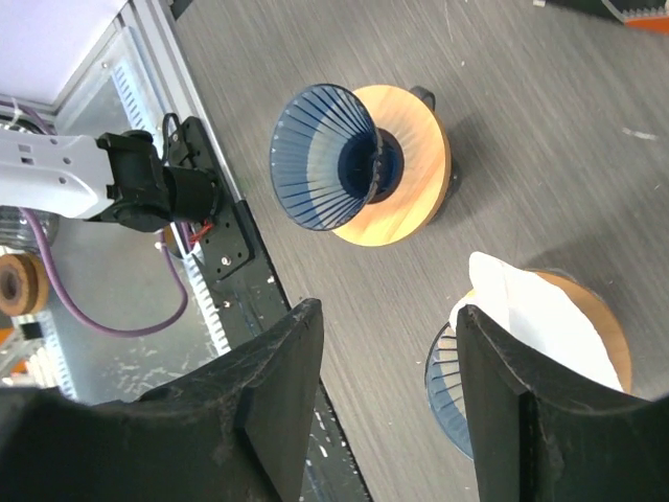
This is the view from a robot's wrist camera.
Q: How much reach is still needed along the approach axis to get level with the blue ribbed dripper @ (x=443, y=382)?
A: about 3.5 cm
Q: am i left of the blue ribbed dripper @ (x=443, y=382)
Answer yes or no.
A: yes
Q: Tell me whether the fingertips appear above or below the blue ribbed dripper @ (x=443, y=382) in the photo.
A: above
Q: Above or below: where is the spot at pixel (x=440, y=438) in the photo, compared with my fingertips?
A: below
